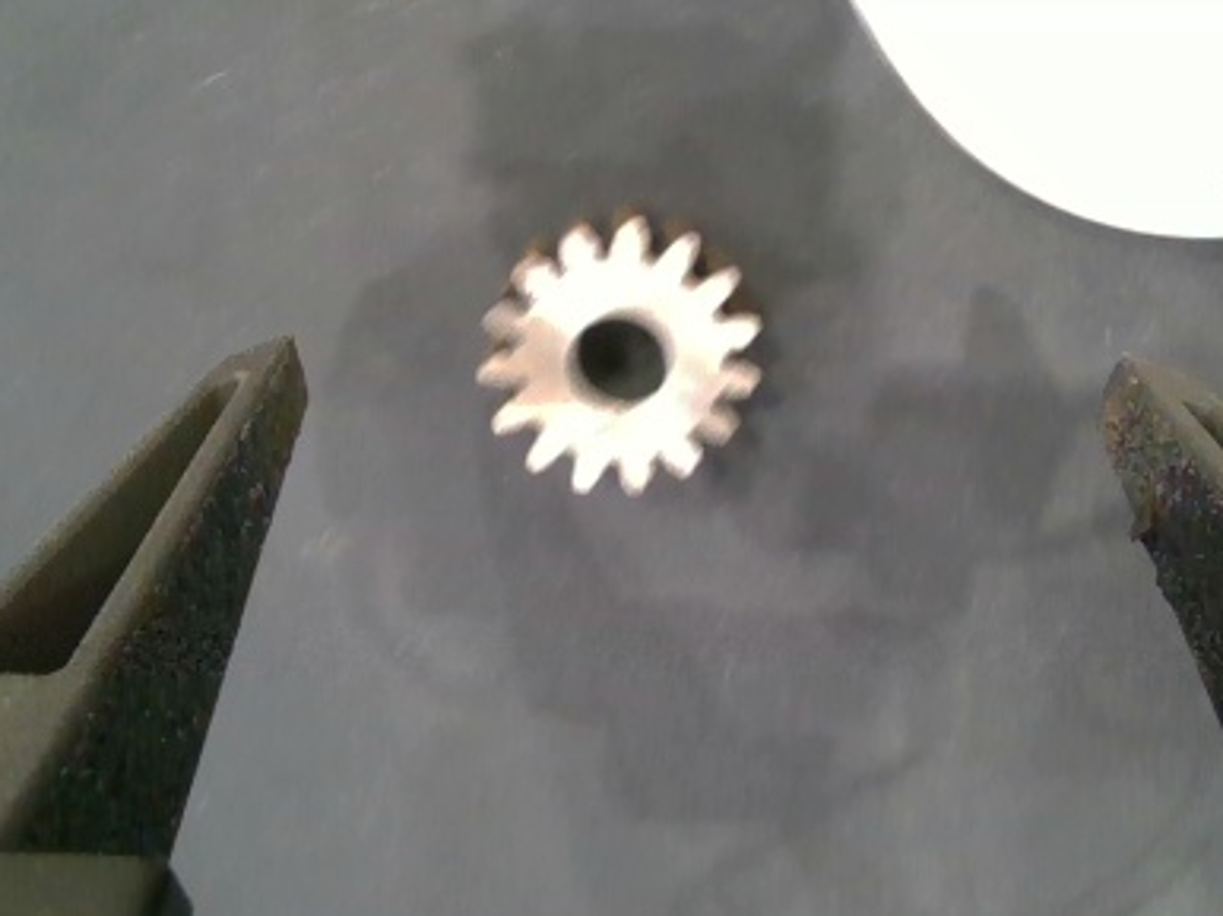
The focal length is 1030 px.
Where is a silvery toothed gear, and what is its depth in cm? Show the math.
Position in the image: (594, 407)
Endpoints: (619, 226), (619, 473)
Span in the image = 473 - 226 = 247 px
True span ≈ 3.9 cm
Depth = focal length · true span / span in the image = 1030 · 3.9 / 247 = 16.3 cm
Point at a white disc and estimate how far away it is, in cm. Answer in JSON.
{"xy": [1211, 90], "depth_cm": 16.5}
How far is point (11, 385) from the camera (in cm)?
18.1
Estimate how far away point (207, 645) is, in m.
0.097
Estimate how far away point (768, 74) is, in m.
0.167
